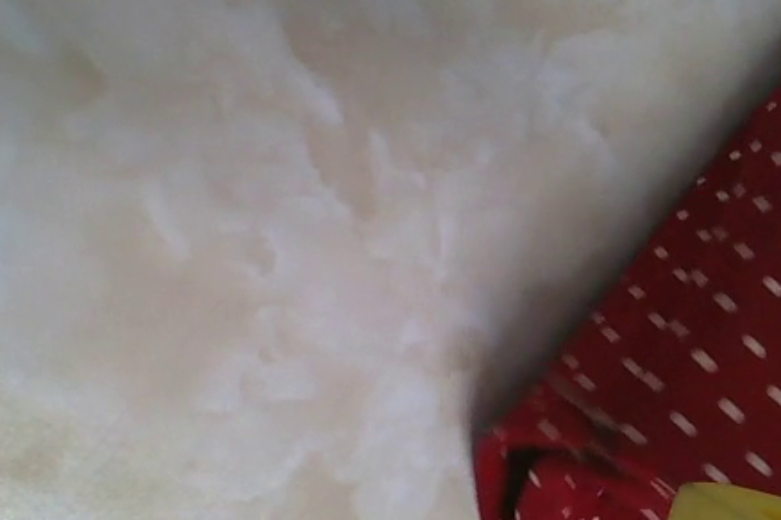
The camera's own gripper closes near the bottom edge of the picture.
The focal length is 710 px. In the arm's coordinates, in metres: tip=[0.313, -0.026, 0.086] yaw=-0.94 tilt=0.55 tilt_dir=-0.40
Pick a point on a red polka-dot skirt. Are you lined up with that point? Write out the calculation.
Red polka-dot skirt: at (733, 360)
Where the gripper would land: (162, 357)
Gap right in the image ≈ 0.130 m
Gap up in the image ≈ -0.006 m
Image right, in the arm's axes = (cos(yaw), sin(yaw)) = (cos(-0.94), sin(-0.94)) = (0.590, -0.808)
Image up, in the arm's axes = (-sin(yaw), cos(yaw)) = (0.808, 0.590)
Move = gap right × image right + gap up × image up = 0.130 × (0.590, -0.808) + (-0.006) × (0.808, 0.590) = (0.072, -0.109) m
Goal = tip + move = (0.313, -0.026) + (0.072, -0.109) = (0.385, -0.135) m
Length of the move = √(0.072² + (-0.109)²) = 0.131 m
Lined up (within 0.02 m)? 0.131 ≥ 0.02, so no
